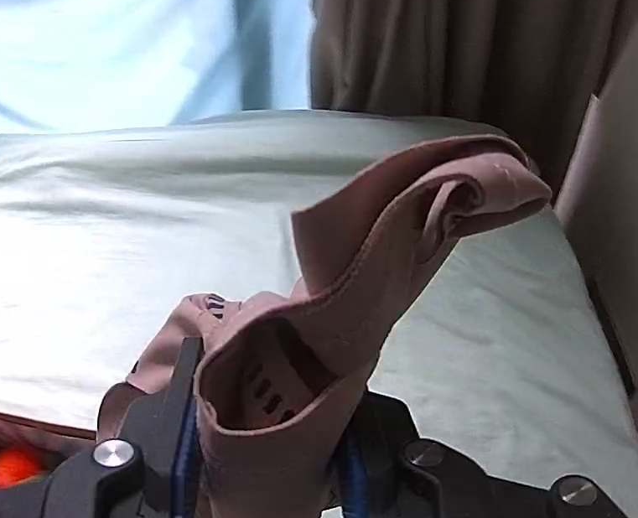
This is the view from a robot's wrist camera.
**Which is the more faraway one, pixel (526, 18) or pixel (464, 494)?**
Pixel (526, 18).

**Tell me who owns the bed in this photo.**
Can't tell from the photo.

**Work out how far pixel (409, 454) is from the camera's viewpoint. (Unit: metres)**
0.08 metres.

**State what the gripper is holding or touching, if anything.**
The gripper is holding a bunched-up piece of pink fabric between its jaws.

**Which sits closer to the camera, pixel (582, 225) or the pink cloth at (347, 308), in this frame?**
The pink cloth at (347, 308).

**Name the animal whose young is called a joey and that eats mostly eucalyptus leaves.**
The koala.

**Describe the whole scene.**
A black two-jawed gripper holds a folded pink fabric item with some dark markings in front of a bed covered with a pale green sheet. Behind the bed are a bright, bluish area and a dark brown curtain. A bit of something bright orange-red shows in the lower left corner.

